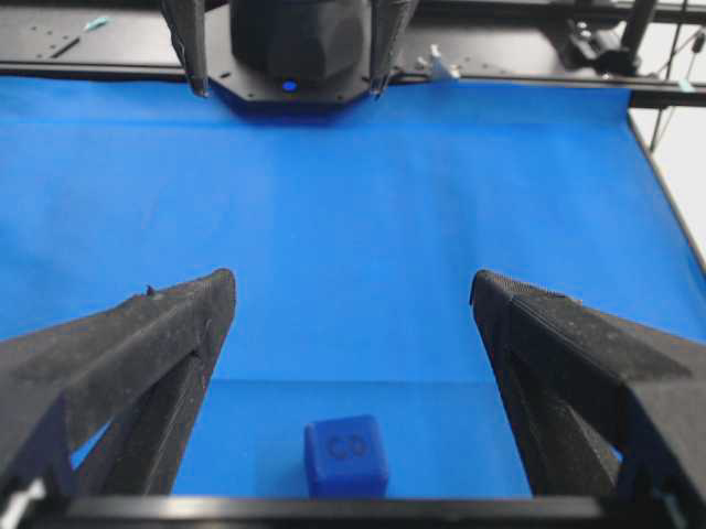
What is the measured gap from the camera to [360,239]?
0.535 m

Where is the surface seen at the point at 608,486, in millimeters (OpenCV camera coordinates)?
(46, 39, 119)

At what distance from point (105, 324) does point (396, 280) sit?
1.308 feet

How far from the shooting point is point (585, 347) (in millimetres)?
105

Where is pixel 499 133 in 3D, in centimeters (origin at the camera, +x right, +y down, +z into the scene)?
(14.4, -11.5, 63.9)

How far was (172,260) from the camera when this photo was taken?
0.510 meters

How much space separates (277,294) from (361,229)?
0.092 m

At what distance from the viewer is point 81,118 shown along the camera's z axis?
2.019ft

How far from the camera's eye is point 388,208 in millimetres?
561

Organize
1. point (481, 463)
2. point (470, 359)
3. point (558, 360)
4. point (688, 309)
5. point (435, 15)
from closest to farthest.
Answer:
point (558, 360) → point (481, 463) → point (470, 359) → point (688, 309) → point (435, 15)

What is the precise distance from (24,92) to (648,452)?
65.5 centimetres

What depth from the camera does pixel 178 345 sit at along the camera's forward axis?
13.0 cm

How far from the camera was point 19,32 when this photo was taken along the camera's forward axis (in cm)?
71.3

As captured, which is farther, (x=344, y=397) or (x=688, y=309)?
(x=688, y=309)

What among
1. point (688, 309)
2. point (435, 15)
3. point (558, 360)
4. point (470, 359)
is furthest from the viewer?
point (435, 15)

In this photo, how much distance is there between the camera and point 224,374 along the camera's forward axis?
0.446 metres

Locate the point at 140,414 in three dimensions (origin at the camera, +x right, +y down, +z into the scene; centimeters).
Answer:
(-3.8, 3.0, 13.5)

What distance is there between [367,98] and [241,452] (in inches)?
14.14

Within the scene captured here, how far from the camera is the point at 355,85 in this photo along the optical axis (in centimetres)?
63.4

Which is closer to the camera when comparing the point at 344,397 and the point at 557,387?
the point at 557,387

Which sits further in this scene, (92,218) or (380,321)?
(92,218)

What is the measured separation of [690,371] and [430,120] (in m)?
0.566

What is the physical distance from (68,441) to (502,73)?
677 mm
